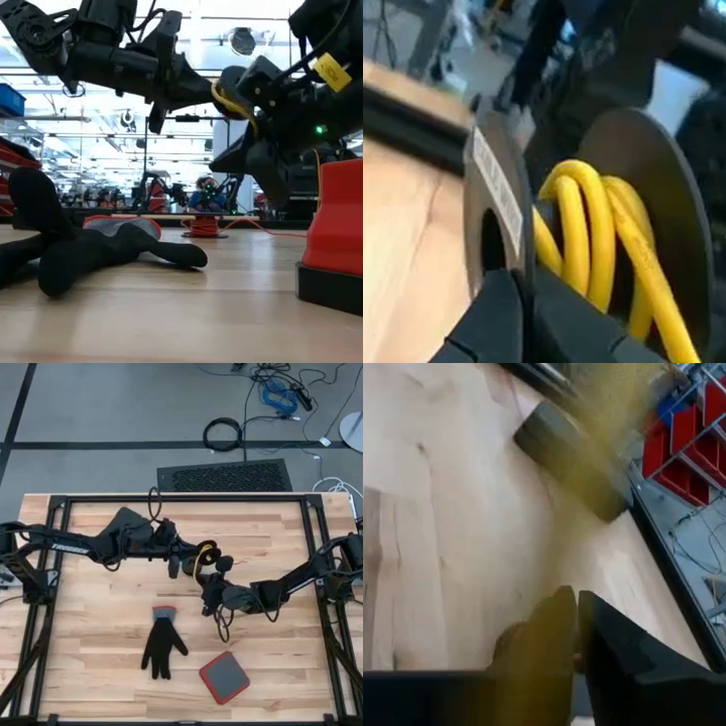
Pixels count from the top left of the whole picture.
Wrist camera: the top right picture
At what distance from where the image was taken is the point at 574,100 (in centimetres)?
46.5

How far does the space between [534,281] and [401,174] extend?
1.319 ft

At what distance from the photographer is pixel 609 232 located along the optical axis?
0.12 m

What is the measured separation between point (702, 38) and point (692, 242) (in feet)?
2.67

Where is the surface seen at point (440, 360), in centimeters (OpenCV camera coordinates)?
(-1.3, 2.2, 6.4)

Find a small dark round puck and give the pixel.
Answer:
[659,183]

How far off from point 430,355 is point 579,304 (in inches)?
10.58

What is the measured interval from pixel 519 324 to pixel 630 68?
392 millimetres

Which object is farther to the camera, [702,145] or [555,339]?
[702,145]

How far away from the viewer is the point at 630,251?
0.12m

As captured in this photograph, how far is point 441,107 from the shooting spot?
0.61 metres

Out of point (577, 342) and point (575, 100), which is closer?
point (577, 342)

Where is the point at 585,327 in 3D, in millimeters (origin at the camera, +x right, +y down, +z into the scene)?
(6, 21, 77)

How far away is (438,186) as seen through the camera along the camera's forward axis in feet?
1.60

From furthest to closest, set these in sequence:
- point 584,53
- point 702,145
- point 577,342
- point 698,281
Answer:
point 584,53
point 702,145
point 698,281
point 577,342

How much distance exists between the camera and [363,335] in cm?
31.3

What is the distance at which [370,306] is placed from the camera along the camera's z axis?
1.097 ft

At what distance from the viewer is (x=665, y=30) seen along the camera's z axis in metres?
0.43
